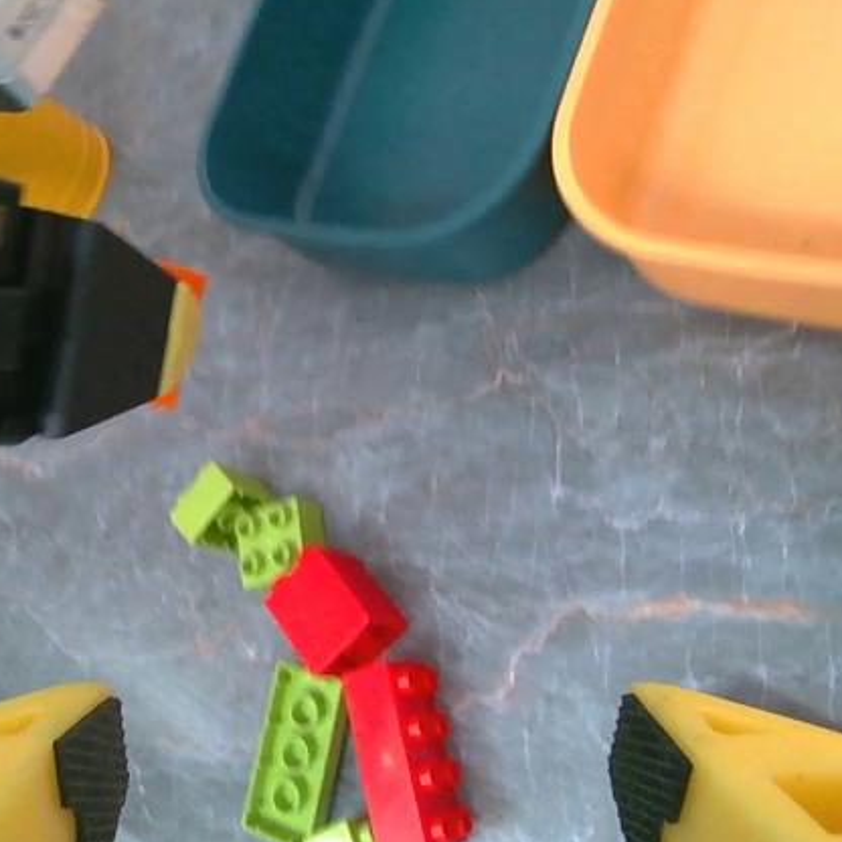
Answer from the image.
Which side border of the image, right or left, has less space between it and the green lego seen at x=290, y=788?

left

In an unaltered print of this photo, which half, left or right, should you tell a friend to check for the green lego seen at x=290, y=788?

left

If this photo were turned upside down, which would then appear higher in it: the red lego seen at x=341, y=620 or the green lego seen at x=290, y=788?

the green lego

